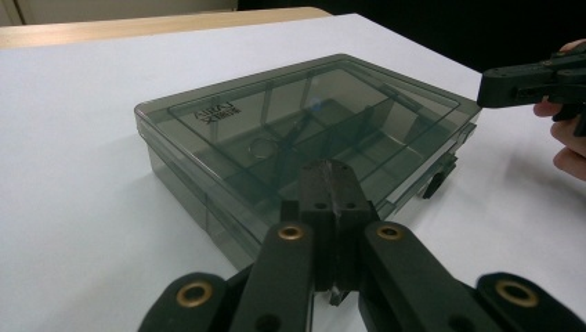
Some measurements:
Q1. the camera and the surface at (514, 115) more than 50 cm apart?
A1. no

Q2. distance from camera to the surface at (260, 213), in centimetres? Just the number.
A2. 12.3

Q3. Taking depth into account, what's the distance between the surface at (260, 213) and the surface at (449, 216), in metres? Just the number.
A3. 0.164

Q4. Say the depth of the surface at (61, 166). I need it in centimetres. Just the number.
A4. 18.1

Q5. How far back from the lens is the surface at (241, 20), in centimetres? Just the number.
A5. 48.4

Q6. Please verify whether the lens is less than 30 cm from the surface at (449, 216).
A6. yes

